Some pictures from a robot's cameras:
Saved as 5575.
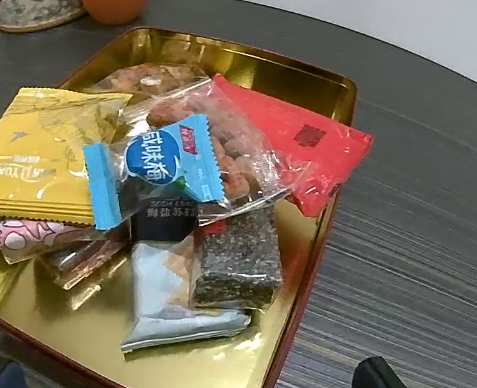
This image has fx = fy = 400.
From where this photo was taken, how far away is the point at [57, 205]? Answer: 160 mm.
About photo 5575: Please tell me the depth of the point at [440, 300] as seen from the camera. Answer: 213 mm.
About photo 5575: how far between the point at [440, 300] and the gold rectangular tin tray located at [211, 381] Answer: 145 mm.
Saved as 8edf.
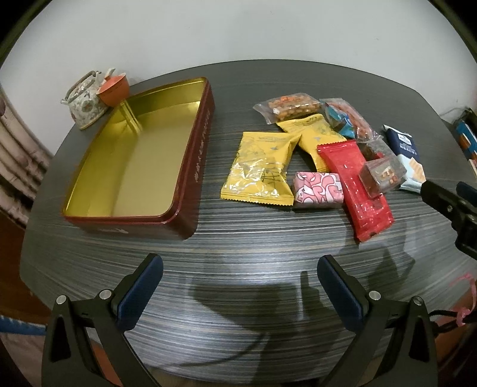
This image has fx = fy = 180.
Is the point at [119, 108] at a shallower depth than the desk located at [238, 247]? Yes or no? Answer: No.
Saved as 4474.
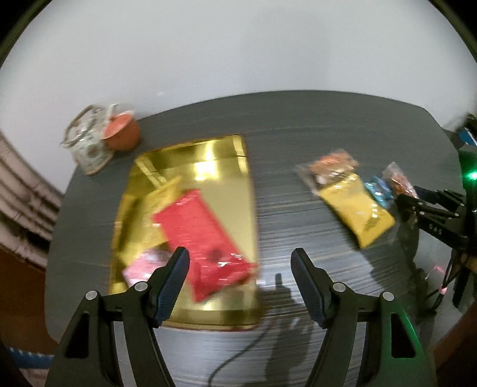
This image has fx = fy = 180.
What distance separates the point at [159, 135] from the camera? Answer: 355 mm.
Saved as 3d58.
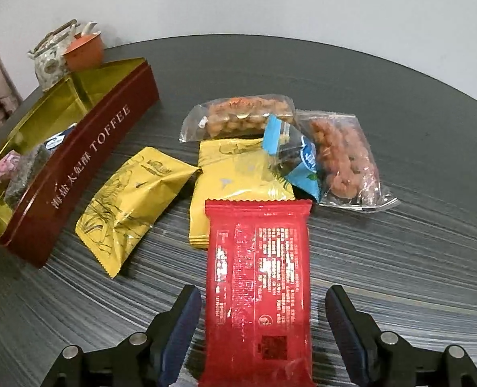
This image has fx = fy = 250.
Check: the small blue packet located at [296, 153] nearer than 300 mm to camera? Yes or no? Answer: Yes.
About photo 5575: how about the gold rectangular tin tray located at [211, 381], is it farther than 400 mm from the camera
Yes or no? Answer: No.
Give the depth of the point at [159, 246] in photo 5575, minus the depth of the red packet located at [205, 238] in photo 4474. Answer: 26 mm.
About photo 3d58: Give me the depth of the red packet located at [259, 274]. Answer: 121 mm.
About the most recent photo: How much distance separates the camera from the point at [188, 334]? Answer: 86 mm.
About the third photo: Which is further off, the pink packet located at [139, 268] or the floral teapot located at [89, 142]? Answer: The floral teapot.
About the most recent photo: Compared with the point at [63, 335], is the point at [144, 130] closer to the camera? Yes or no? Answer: No.
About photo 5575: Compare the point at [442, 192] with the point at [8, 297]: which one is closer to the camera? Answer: The point at [8, 297].
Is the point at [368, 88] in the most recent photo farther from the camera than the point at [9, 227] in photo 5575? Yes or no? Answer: Yes.
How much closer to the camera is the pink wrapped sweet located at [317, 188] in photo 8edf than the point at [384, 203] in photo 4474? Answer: 37 mm.
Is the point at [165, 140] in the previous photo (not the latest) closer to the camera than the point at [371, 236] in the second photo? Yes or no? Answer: No.
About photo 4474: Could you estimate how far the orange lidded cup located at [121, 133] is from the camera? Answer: 296 mm.
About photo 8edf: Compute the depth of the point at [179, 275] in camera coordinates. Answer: 156 mm.
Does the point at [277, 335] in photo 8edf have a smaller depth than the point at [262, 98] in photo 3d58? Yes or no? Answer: Yes.
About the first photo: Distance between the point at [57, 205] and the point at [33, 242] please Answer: 22 mm.
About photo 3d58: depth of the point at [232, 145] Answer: 194 mm.
